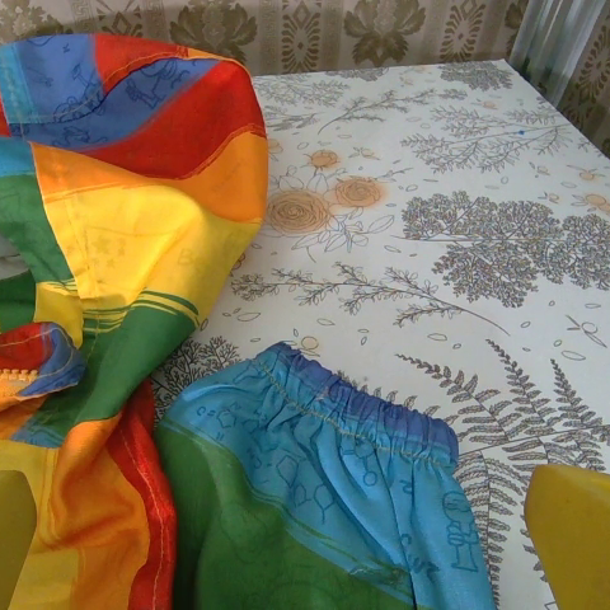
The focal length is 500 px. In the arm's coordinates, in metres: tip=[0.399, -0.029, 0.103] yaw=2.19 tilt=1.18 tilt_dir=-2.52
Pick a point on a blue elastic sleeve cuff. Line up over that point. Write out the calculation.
Blue elastic sleeve cuff: pixel (353, 426)
Spot straight below the gripper: (280, 589)
Error right in the picture ≈ 0.028 m
Error up in the picture ≈ 0.055 m
Picture right, in the arm's axes = (cos(yaw), sin(yaw)) = (cos(2.19), sin(2.19)) = (-0.580, 0.814)
Picture up, in the arm's axes = (-sin(yaw), cos(yaw)) = (-0.814, -0.580)
Move = error right * picture right + error up * picture up = 0.028 * (-0.580, 0.814) + 0.055 * (-0.814, -0.580) = (-0.061, -0.009) m
Target = tip + move = (0.399, -0.029) + (-0.061, -0.009) = (0.338, -0.038) m
Length of the move = sqrt((-0.061)^2 + (-0.009)^2) = 0.062 m
Lined up before the move (within 0.02 m)? 0.062 >= 0.02, so no
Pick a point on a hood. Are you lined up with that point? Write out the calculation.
Hood: pixel (118, 153)
Spot straight below the gripper: (280, 589)
Error right in the picture ≈ -0.086 m
Error up in the picture ≈ 0.211 m
Picture right, in the arm's axes = (cos(yaw), sin(yaw)) = (cos(2.19), sin(2.19)) = (-0.580, 0.814)
Picture up, in the arm's axes = (-sin(yaw), cos(yaw)) = (-0.814, -0.580)
Move = error right * picture right + error up * picture up = -0.086 * (-0.580, 0.814) + 0.211 * (-0.814, -0.580) = (-0.122, -0.192) m
Target = tip + move = (0.399, -0.029) + (-0.122, -0.192) = (0.277, -0.221) m
Length of the move = sqrt((-0.122)^2 + (-0.192)^2) = 0.227 m
Lined up (within 0.02 m)? 0.227 >= 0.02, so no
